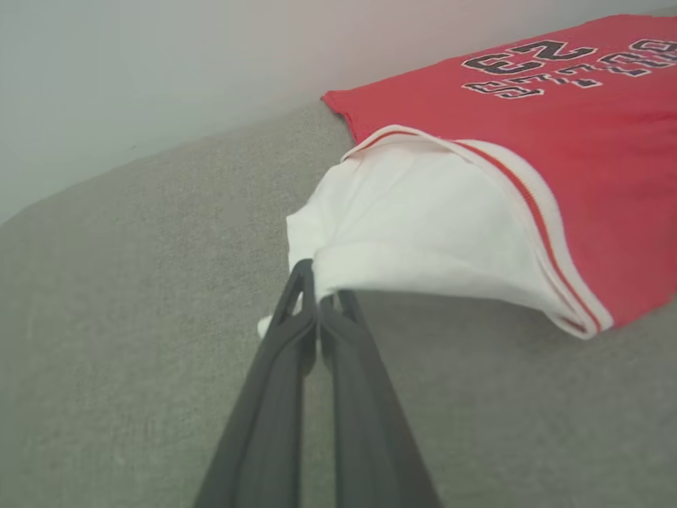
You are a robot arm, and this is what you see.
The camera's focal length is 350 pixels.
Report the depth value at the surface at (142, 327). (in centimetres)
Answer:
about 19.8 centimetres
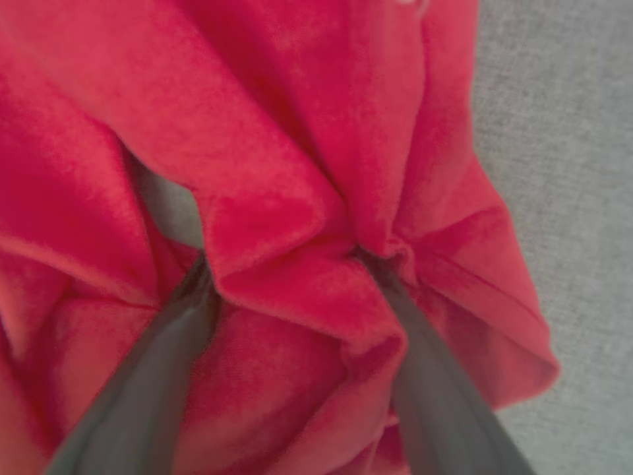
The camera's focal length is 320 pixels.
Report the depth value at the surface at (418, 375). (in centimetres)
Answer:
about 6.6 centimetres
